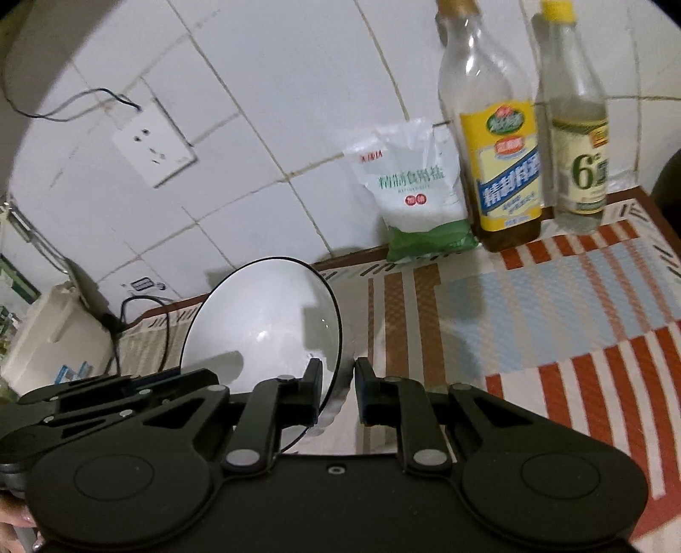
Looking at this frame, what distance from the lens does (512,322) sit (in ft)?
0.842

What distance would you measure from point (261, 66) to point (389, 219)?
20.9 centimetres

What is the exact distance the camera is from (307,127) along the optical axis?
0.293 meters

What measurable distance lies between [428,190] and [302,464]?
296mm

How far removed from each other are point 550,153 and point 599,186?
0.067 meters

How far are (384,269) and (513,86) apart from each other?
24.7 centimetres

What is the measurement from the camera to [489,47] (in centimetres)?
17.5

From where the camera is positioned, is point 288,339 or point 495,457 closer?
point 495,457

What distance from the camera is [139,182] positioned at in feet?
1.130

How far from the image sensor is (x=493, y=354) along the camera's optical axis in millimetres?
247

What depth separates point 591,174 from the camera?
0.212 m

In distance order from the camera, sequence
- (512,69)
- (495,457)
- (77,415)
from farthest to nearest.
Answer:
(512,69) > (77,415) > (495,457)

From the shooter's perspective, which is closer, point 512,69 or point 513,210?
point 512,69

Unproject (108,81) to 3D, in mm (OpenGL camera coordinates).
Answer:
(-262, 246, -229)

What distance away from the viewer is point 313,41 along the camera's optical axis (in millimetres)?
220

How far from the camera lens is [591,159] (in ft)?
0.661

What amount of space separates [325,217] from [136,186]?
0.264 m

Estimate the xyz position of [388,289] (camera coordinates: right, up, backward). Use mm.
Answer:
(57, 7, -347)

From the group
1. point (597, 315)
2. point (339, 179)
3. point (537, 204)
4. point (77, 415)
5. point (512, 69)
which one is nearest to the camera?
point (77, 415)

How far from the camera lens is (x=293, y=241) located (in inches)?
16.39

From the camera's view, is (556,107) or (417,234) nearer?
(556,107)

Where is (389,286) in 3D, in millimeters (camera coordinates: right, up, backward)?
(58, 10, -349)

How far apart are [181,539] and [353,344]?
0.292 m
